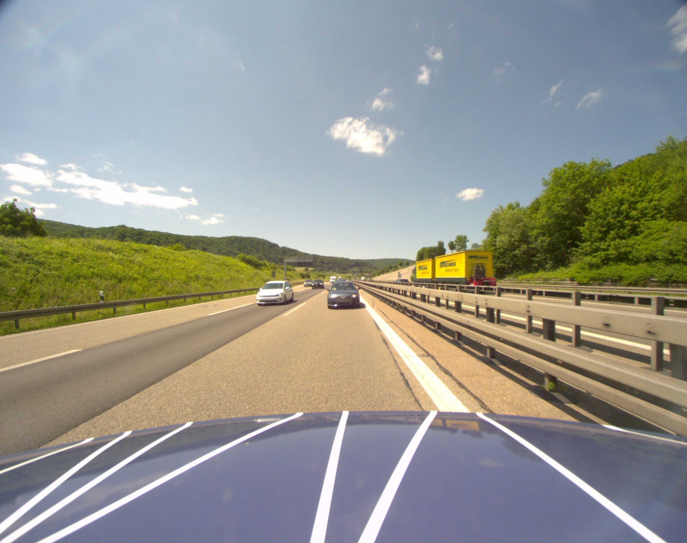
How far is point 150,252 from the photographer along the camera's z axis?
29.0 meters

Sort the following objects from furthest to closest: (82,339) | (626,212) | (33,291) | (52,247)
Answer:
(626,212) > (52,247) > (33,291) > (82,339)

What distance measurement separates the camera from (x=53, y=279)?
49.7 ft

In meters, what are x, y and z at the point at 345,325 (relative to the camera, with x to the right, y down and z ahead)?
(0.05, 1.91, 9.04)

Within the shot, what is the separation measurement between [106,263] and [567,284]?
137 feet

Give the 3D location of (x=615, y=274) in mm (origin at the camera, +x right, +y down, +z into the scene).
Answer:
(22372, 279, 21239)

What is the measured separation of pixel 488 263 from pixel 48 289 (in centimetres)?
2910

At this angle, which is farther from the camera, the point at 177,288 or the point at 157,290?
the point at 177,288

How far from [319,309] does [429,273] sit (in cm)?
2361

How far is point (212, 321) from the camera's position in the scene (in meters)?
11.1

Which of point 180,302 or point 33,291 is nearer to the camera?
point 33,291

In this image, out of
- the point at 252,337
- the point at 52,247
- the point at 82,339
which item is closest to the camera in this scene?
the point at 252,337

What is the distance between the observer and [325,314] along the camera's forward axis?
12209 mm

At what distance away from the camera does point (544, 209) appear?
117 ft

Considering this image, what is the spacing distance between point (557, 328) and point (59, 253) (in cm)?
2660

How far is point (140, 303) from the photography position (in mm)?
15310

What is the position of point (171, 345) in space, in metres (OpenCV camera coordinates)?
(-4.74, 2.04, 7.13)

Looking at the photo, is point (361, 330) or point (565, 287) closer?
point (361, 330)

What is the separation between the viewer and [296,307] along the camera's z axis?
50.5 feet

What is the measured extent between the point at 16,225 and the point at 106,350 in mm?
34293

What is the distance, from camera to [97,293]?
633 inches

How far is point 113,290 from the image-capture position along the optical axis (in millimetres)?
17583

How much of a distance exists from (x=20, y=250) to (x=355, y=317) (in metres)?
20.6
